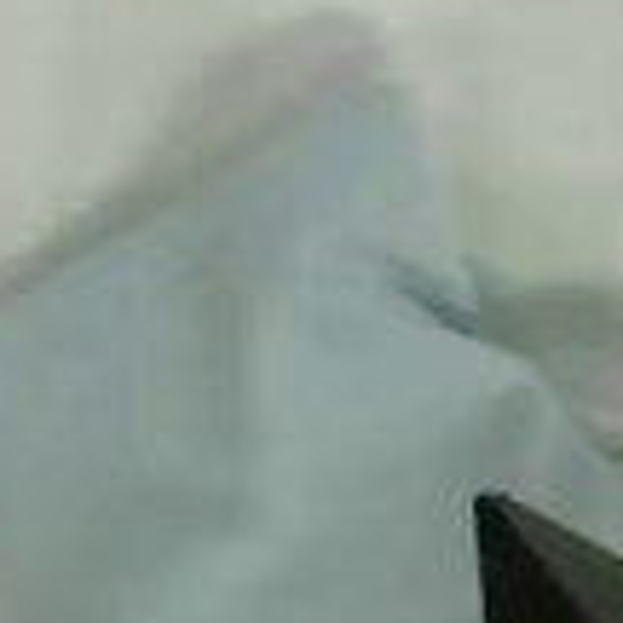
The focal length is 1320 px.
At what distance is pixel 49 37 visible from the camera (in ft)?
0.870

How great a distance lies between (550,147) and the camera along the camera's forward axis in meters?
0.294

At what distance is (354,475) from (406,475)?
0.012 meters

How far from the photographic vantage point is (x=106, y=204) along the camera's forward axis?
0.908ft

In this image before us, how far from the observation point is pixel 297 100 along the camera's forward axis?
0.915ft

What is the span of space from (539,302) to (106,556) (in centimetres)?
11.3

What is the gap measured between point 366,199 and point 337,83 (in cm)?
2.6

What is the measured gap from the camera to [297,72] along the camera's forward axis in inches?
10.92

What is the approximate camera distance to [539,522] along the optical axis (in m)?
0.187

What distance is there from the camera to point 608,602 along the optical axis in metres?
0.158

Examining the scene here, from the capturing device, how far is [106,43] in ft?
0.879

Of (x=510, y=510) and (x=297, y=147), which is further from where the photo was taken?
(x=297, y=147)

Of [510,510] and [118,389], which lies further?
[118,389]

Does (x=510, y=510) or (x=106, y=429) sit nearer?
(x=510, y=510)

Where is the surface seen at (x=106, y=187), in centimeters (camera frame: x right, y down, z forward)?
(-4.3, -2.6, 27.6)

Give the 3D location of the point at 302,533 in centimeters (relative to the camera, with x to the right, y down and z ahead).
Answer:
(-0.2, 5.0, 30.2)

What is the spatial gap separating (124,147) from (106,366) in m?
0.048

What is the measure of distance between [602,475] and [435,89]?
99 mm

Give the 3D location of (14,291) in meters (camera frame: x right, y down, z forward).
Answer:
(-0.063, -0.004, 0.278)

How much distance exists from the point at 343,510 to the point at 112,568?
5.4 cm

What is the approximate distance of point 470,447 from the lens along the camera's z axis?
0.999 feet
